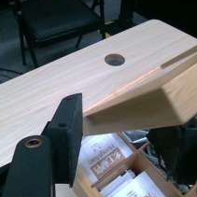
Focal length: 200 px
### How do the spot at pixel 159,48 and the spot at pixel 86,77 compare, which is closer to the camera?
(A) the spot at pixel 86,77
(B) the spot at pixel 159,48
(A) the spot at pixel 86,77

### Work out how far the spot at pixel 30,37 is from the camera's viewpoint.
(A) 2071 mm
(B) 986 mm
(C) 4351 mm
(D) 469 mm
(B) 986 mm

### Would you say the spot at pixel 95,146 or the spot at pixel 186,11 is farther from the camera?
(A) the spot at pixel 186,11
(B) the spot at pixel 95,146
(A) the spot at pixel 186,11

